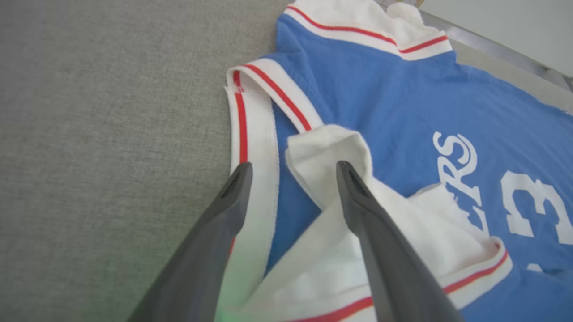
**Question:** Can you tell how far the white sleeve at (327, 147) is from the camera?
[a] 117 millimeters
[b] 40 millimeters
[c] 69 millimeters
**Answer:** a

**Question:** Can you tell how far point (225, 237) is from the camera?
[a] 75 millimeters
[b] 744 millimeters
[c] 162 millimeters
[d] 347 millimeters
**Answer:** a

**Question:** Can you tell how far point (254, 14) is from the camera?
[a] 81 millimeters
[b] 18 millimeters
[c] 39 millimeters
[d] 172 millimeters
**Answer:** d

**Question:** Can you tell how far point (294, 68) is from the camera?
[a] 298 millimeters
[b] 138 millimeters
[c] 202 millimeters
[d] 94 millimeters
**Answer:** b

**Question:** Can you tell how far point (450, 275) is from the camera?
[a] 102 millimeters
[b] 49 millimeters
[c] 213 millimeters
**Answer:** a

